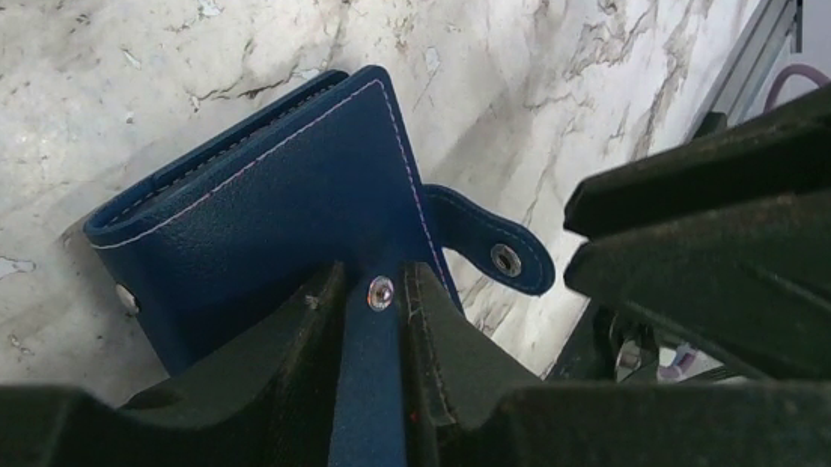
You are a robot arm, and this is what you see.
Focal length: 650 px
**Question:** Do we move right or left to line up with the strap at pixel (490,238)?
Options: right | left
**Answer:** right

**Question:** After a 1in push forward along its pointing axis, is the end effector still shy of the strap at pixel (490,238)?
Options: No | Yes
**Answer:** No

